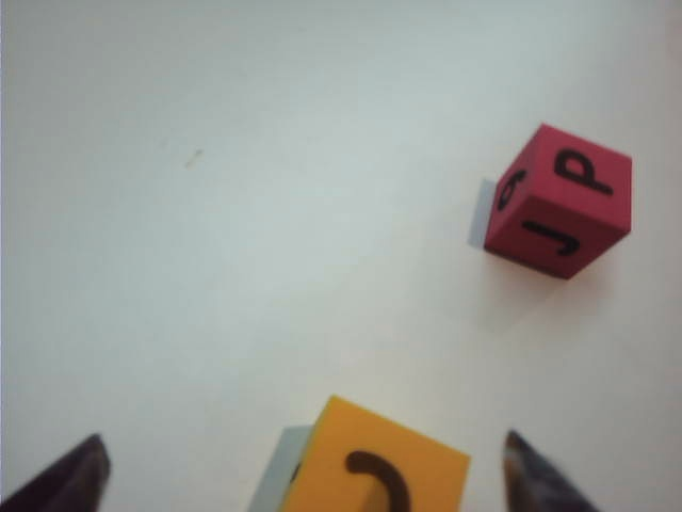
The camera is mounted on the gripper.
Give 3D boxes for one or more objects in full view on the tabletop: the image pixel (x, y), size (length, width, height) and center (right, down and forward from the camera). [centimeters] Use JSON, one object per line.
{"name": "red cube", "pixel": [565, 200], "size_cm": [5.2, 5.1, 5.1], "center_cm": [11.1, -2.6, 25.4]}

